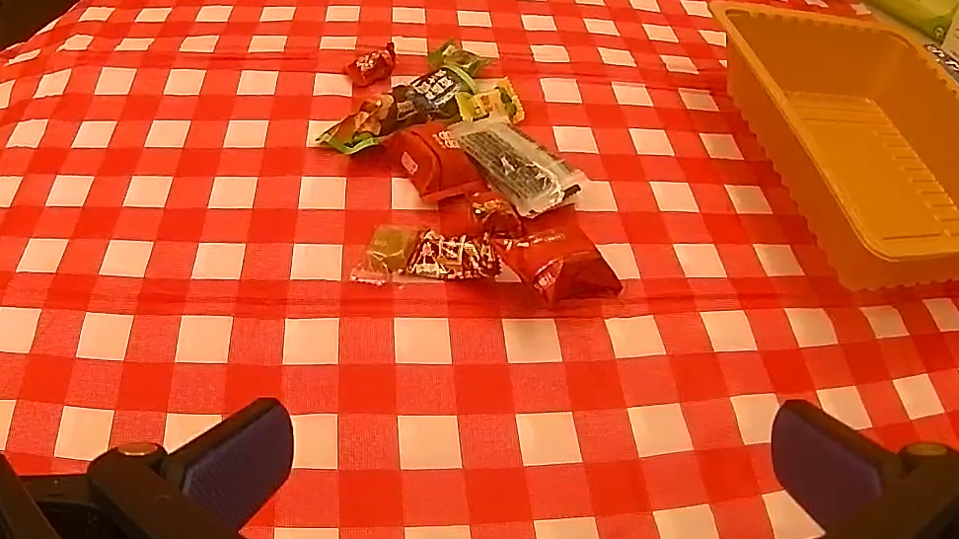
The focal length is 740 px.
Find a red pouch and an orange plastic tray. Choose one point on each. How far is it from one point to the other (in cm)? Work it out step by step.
Red pouch: at (429, 156), depth ≈ 42.4 cm
Orange plastic tray: at (900, 175), depth ≈ 52.9 cm
Difference across the image ≈ 35.0 cm
Depth difference = 52.9 - 42.4 = 10.5 cm
Distance = sqrt(difference across the image^2 + depth difference^2) = sqrt(35.0^2 + 10.5^2) = 36.5 cm
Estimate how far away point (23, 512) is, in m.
0.067
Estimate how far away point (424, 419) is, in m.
0.325
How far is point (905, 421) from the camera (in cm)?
35.9
